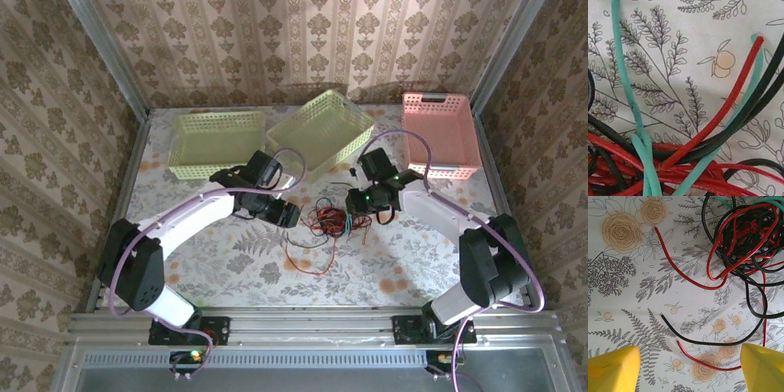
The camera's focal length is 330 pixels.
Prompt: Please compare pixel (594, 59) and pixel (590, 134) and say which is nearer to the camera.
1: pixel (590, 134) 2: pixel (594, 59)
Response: 1: pixel (590, 134)

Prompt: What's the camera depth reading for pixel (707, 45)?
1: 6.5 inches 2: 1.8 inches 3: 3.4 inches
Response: 1: 6.5 inches

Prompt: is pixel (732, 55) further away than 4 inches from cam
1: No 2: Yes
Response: 2: Yes

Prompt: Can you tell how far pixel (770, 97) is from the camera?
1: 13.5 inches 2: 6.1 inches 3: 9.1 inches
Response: 2: 6.1 inches

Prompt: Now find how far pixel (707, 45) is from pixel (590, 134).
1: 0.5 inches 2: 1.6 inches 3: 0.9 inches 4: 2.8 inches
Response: 4: 2.8 inches

